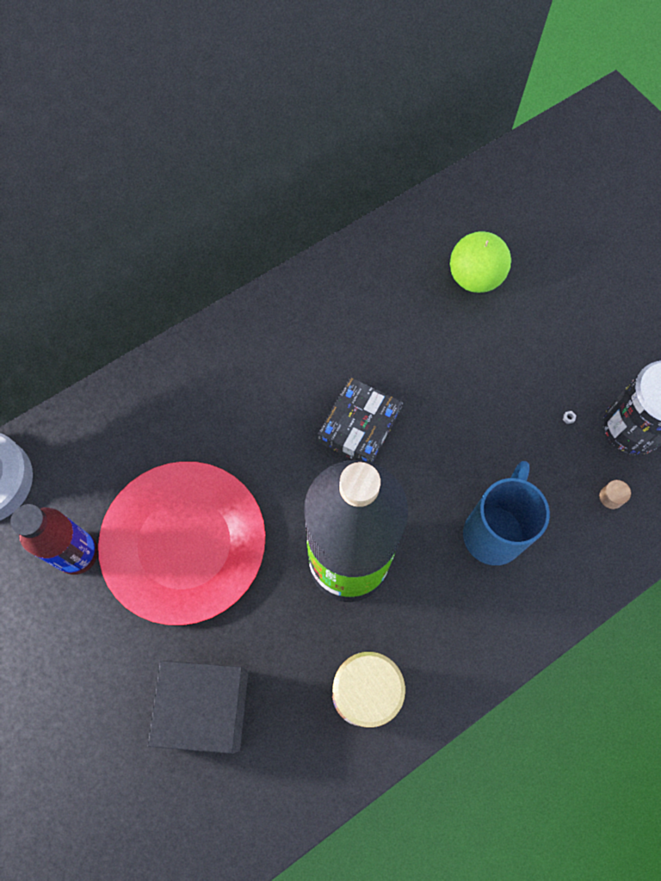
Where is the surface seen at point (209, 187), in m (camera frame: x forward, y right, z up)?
(1.039, -0.166, 0.347)

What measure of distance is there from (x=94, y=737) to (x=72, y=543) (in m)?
0.21

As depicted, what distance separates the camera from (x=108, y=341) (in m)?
1.19

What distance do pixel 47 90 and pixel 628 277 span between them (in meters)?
0.73

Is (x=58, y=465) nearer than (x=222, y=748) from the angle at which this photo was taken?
No

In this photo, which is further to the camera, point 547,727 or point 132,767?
point 547,727

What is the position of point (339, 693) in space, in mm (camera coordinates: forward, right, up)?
(695, 8, -232)

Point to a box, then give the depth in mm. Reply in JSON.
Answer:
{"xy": [359, 422], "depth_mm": 888}

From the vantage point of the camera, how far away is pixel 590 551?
0.87 metres

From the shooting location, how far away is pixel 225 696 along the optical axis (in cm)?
74.4

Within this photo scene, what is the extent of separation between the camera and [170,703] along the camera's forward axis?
74.2cm

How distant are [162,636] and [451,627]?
1.042 feet

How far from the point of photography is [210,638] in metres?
0.83

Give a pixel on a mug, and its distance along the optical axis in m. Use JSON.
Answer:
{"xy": [507, 518], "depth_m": 0.875}

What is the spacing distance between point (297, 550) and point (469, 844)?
0.81m

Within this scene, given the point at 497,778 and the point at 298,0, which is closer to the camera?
the point at 298,0

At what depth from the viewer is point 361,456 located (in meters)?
0.88

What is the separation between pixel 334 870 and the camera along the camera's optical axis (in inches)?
52.27

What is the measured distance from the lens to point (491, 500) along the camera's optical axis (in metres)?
0.85
